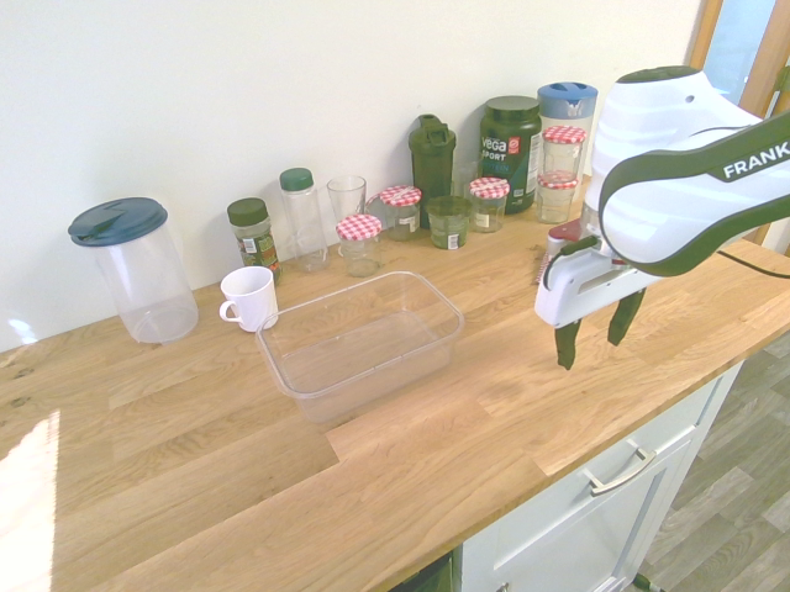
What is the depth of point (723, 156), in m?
0.318
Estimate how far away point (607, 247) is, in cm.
50.8
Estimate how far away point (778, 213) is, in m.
0.309
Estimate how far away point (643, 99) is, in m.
0.424
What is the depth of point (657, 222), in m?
0.357
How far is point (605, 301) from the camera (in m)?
0.561
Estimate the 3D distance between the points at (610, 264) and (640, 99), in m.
0.173
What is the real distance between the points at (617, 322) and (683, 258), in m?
0.294
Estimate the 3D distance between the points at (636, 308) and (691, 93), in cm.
28.5
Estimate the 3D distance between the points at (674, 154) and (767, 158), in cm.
5.8
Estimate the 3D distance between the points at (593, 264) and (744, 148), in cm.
21.6
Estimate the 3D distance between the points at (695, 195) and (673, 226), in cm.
2.5
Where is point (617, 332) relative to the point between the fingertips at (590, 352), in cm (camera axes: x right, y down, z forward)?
3.6, -2.6, 0.1
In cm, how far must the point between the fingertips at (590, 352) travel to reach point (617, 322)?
5.2
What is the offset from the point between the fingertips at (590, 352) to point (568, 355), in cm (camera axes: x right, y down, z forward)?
-4.3, 0.0, -3.9
